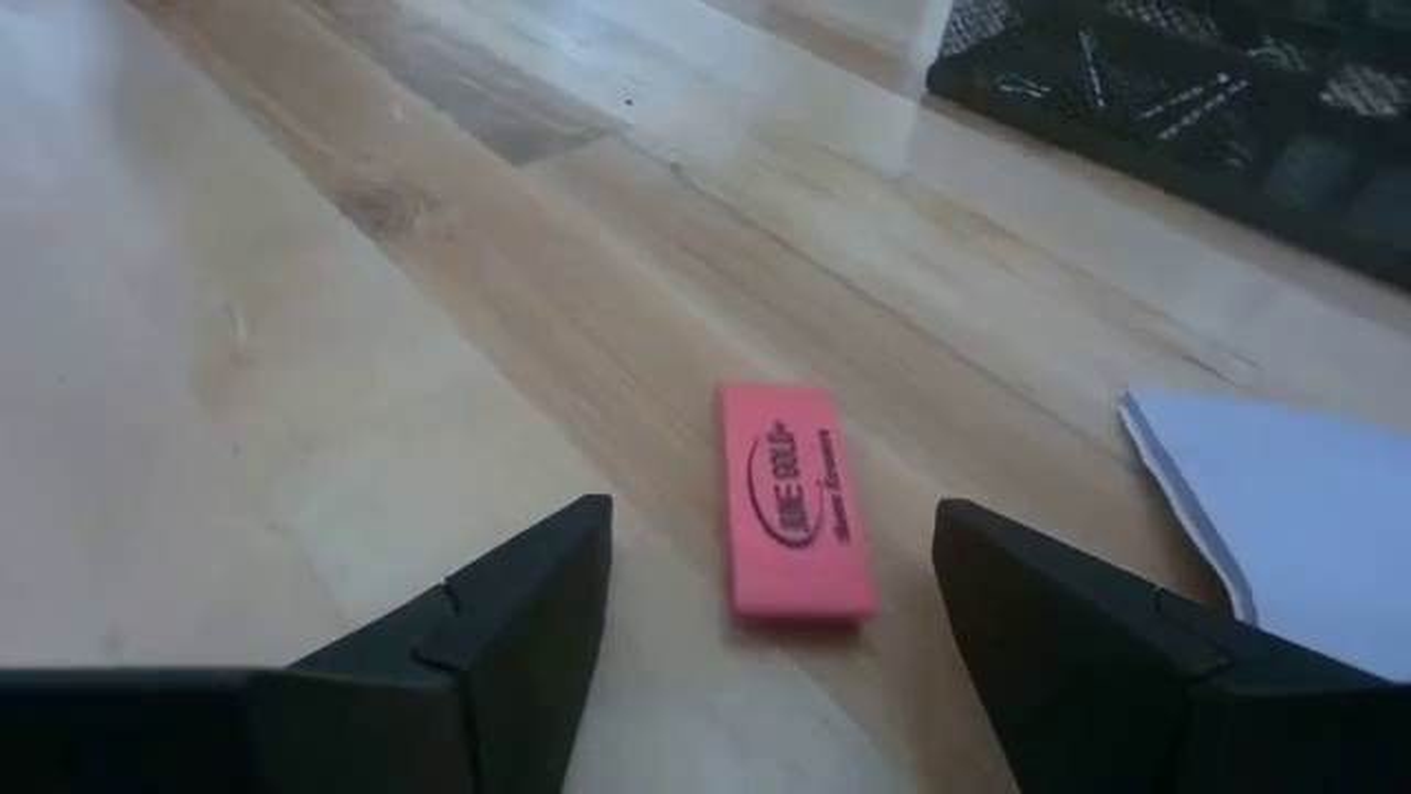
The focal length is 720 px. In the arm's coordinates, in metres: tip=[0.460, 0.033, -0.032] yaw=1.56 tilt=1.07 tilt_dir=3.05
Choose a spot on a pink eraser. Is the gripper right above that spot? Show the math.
Pink eraser: at (796, 497)
Spot straight below the gripper: (776, 521)
Gap right in the image: about -0.001 m
Gap up in the image: about -0.005 m, ignoring height (the point only appears above the landing spot because of the viewpoint)
Image right, in the arm's axes = (cos(yaw), sin(yaw)) = (cos(1.56), sin(1.56)) = (0.011, 1.000)
Image up, in the arm's axes = (-sin(yaw), cos(yaw)) = (-1.000, 0.011)
Move = gap right * image right + gap up * image up = -0.001 * (0.011, 1.000) + (-0.005) * (-1.000, 0.011) = (0.005, -0.001) m
Target = tip + move = (0.460, 0.033) + (0.005, -0.001) = (0.465, 0.032) m
Length of the move = sqrt(0.005^2 + (-0.001)^2) = 0.005 m
Lined up (within 0.02 m)? 0.005 < 0.02, so yes
